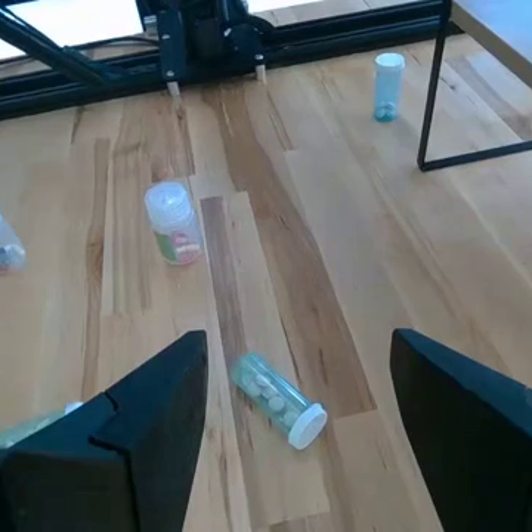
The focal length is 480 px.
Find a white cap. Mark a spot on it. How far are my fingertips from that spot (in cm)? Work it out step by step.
Where the fingertips would meet: pixel (310, 349), depth ≈ 10.9 cm
White cap: pixel (309, 423), depth ≈ 27.1 cm
Ahead = object depth − fingertip depth = 27.1 − 10.9 = 16.2 cm
Right of the fingertips ≈ 1.5 cm
Down from the fingertips ≈ 7.0 cm
Total distance = √(ahead² + right² + down²) = √(16.2² + 1.5² + 7.0²) = 17.7 cm
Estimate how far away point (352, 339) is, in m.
0.328
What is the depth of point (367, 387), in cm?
30.3
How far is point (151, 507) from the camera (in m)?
0.067
